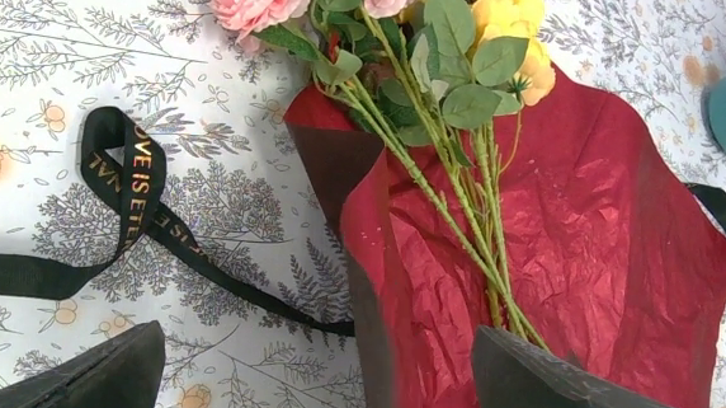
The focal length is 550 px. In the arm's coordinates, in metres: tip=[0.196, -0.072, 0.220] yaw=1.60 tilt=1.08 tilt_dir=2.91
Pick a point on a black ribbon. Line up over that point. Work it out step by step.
Black ribbon: pixel (127, 182)
Going straight down, the gripper lands at: (171, 345)
Offset right in the picture ~ -0.032 m
Offset up in the picture ~ 0.096 m
Picture right, in the arm's axes = (cos(yaw), sin(yaw)) = (cos(1.60), sin(1.60)) = (-0.029, 1.000)
Picture up, in the arm's axes = (-sin(yaw), cos(yaw)) = (-1.000, -0.029)
Move = offset right * picture right + offset up * picture up = -0.032 * (-0.029, 1.000) + 0.096 * (-1.000, -0.029) = (-0.095, -0.035) m
Target = tip + move = (0.196, -0.072) + (-0.095, -0.035) = (0.101, -0.107) m
Length of the move = sqrt((-0.095)**2 + (-0.035)**2) = 0.101 m
Lined up to begin with (within 0.02 m)? 0.101 >= 0.02, so no
